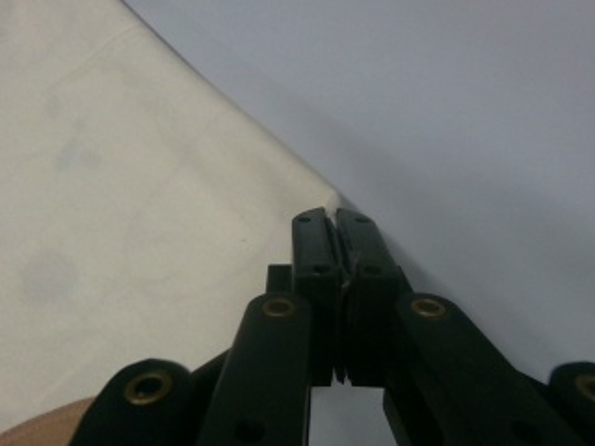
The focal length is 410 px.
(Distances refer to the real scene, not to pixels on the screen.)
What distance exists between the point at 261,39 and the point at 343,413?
0.524 ft

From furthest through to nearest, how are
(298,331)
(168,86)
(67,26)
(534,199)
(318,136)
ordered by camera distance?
(67,26), (168,86), (318,136), (534,199), (298,331)

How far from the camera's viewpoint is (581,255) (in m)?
0.126

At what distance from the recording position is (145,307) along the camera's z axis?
133mm

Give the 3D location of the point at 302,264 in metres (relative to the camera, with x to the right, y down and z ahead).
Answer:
(0.001, 0.009, 0.084)

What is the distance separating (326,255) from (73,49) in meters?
0.190

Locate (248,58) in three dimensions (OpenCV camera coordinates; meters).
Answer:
(-0.022, -0.075, 0.182)

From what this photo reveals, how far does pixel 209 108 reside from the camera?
0.560ft

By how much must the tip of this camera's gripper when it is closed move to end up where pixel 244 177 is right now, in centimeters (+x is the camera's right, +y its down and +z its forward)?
(-2.7, -2.4, 4.0)

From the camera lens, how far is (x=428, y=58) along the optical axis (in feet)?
0.555

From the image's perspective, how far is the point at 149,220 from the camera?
0.149m

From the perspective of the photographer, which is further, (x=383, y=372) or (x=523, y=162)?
(x=523, y=162)

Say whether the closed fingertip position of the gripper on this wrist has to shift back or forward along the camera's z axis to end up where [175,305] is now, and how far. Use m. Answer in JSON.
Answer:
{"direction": "forward", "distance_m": 0.020}

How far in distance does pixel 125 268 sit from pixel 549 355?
0.136m

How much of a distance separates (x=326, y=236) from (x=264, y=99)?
0.313 ft

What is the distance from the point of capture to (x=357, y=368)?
0.267ft

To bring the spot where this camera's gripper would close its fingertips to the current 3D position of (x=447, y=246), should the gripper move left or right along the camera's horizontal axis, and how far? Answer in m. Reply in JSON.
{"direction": "right", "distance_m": 0.042}

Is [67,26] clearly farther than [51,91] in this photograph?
Yes

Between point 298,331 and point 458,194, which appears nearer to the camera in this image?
point 298,331

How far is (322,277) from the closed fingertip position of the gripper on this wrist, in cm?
3.3

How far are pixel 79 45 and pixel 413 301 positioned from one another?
0.211 metres

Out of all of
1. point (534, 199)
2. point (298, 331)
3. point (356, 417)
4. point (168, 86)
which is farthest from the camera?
point (168, 86)

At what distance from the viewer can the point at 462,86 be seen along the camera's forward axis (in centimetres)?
16.0

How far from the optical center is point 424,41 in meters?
0.174

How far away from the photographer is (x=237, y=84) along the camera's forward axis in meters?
0.175

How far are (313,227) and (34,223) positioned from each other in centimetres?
11.9

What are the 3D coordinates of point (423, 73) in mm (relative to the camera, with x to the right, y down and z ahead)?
(51, -61, 166)
